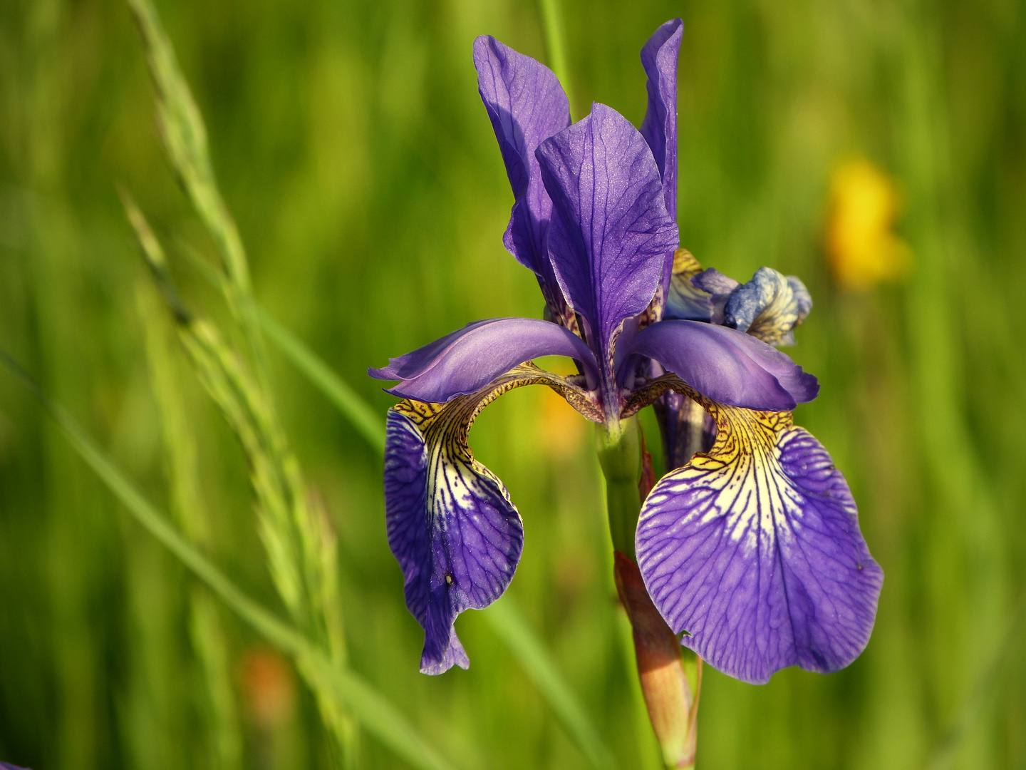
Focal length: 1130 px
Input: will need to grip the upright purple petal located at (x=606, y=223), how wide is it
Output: 1.6 cm
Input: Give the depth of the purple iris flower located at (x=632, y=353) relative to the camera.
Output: 15.0 cm
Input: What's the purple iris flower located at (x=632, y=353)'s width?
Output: 5.8 cm
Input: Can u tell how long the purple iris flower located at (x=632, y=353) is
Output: 8.7 cm
